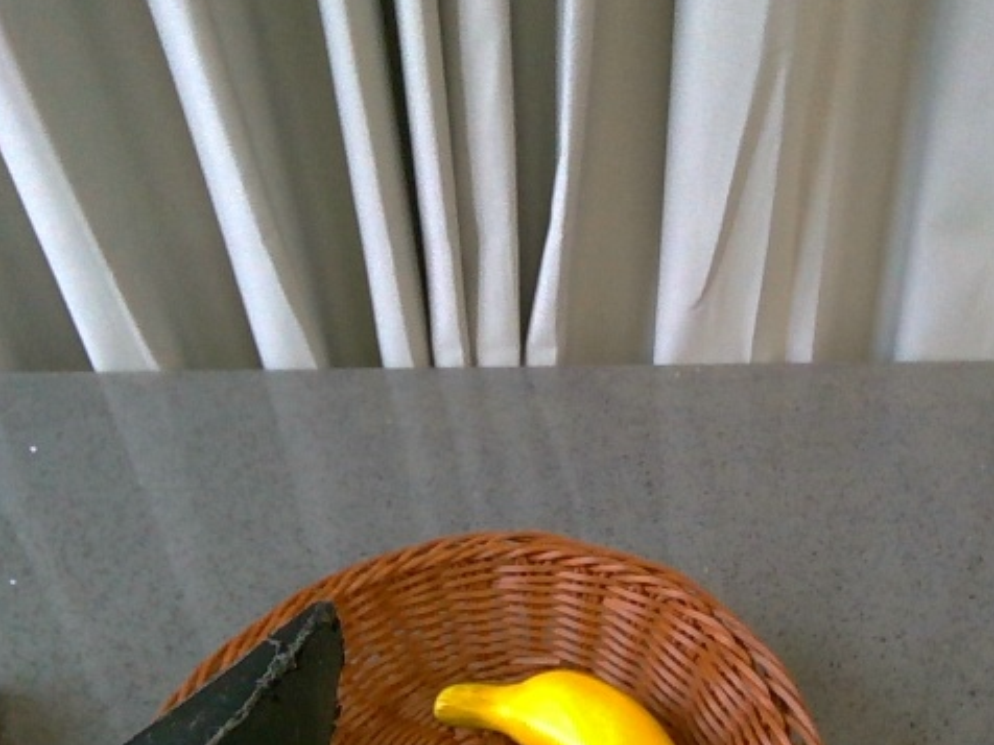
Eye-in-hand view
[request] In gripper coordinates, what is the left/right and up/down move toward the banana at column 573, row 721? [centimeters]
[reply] Move the gripper 2.5 centimeters to the left and 17.6 centimeters down.
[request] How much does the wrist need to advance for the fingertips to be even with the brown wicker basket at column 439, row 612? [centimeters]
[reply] Roughly 20.6 centimeters ahead of the tips.
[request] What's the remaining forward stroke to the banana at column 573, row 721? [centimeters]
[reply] Close to 14.1 centimeters.
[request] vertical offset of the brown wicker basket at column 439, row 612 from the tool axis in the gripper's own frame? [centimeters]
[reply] The gripper should go 18.0 centimeters down.
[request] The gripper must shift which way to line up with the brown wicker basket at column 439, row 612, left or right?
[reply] Left for the brown wicker basket at column 439, row 612.
